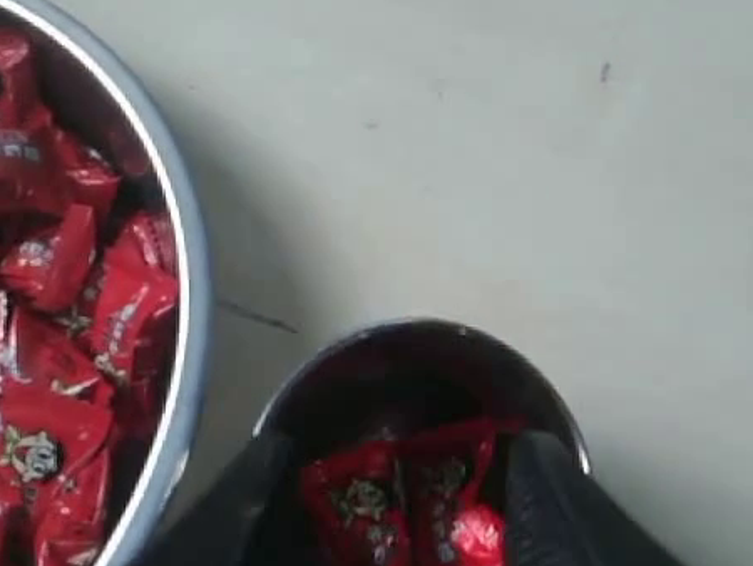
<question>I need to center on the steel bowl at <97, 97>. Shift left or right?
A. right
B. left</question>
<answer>B.</answer>
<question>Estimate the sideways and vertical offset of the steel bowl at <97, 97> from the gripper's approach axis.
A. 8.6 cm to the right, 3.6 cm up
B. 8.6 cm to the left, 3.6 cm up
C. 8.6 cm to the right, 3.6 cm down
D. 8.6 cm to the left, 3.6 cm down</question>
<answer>B.</answer>
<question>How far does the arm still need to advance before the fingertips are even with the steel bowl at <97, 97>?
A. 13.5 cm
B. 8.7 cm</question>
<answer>A.</answer>
